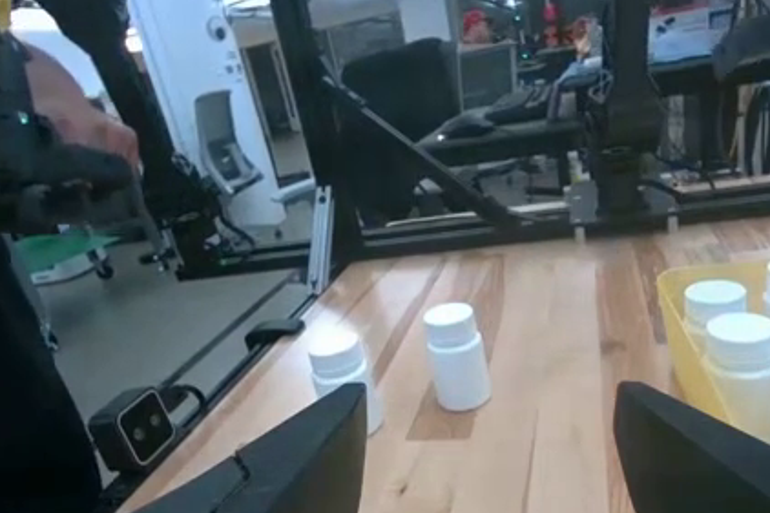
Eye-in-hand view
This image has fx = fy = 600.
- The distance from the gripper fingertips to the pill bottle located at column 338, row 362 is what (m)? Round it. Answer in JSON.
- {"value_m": 0.30}
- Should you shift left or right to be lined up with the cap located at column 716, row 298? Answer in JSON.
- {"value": "right"}
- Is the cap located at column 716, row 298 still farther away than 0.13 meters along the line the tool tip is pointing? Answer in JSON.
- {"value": true}
